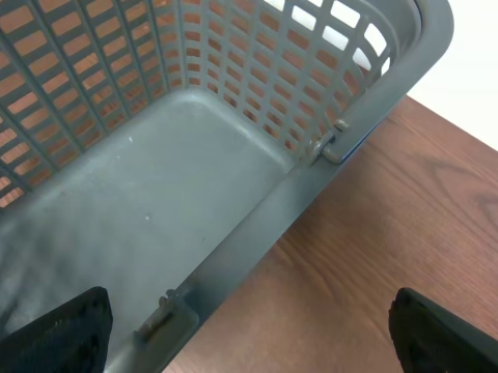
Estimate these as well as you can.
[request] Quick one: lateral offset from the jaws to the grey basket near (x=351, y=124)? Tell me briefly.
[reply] Roughly 0.051 metres right.
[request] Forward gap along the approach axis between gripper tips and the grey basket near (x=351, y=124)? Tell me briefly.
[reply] Approximately 0.093 metres.
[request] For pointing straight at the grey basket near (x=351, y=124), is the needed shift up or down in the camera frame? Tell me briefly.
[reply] Needs to go up.
